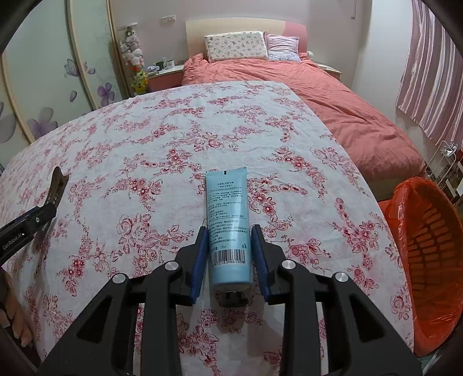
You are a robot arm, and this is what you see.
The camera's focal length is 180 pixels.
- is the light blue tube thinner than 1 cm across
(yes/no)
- no
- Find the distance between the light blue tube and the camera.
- 13.8 cm
